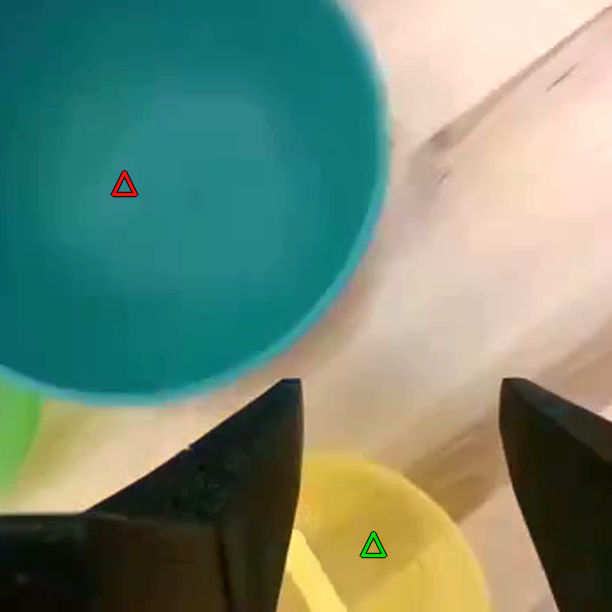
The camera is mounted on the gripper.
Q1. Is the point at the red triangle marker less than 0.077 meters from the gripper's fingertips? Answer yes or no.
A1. no

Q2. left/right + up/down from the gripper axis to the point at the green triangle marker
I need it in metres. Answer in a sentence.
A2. Translate 0.002 meters left and 0.115 meters down.

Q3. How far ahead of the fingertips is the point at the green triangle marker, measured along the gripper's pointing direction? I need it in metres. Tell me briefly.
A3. About 0.086 meters.

